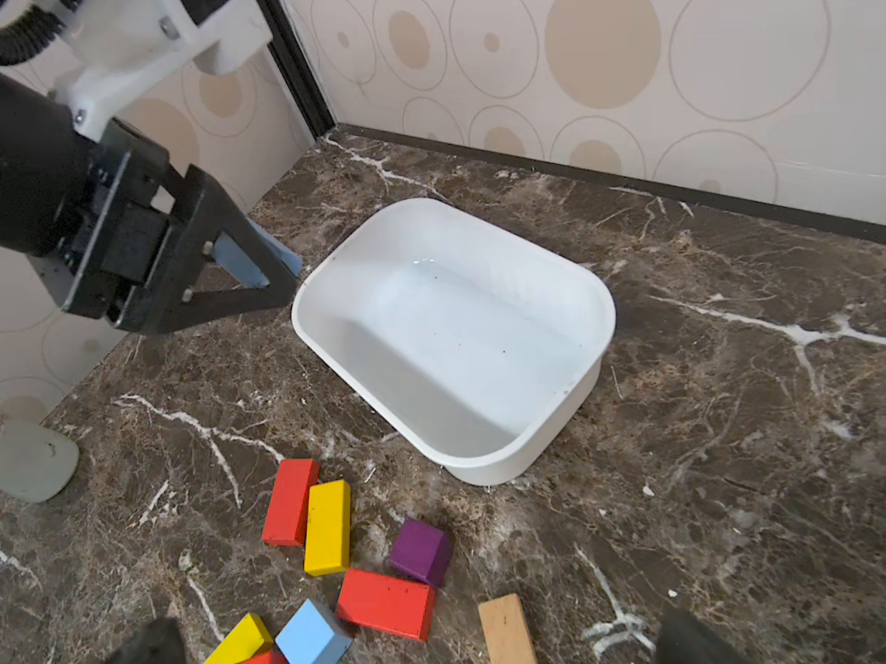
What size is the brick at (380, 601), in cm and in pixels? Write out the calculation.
True size ≈ 6.3 cm
Opposite edges: (341, 591), (431, 615)
Size in pixels = √((431 - 341)² + (615 - 591)²) = 93 px
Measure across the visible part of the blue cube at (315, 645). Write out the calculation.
True size ≈ 3.8 cm
Opposite edges: (287, 623), (336, 662)
Size in pixels = √((336 - 287)² + (662 - 623)²) = 63 px
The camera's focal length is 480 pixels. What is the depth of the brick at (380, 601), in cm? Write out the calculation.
Depth = focal length · true size / size in pixels = 480 · 6.3 / 93 = 32.5 cm
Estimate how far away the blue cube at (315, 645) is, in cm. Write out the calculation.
Depth = focal length · true size / size in pixels = 480 · 3.8 / 63 = 29.0 cm
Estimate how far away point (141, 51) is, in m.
0.182
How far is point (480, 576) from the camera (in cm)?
31.4
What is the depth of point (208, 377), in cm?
49.5
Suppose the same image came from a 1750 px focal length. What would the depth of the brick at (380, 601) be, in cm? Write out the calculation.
Depth = focal length · true size / size in pixels = 1750 · 6.3 / 93 = 118.5 cm
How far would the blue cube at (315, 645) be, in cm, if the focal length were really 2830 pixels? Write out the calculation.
Depth = focal length · true size / size in pixels = 2830 · 3.8 / 63 = 170.7 cm
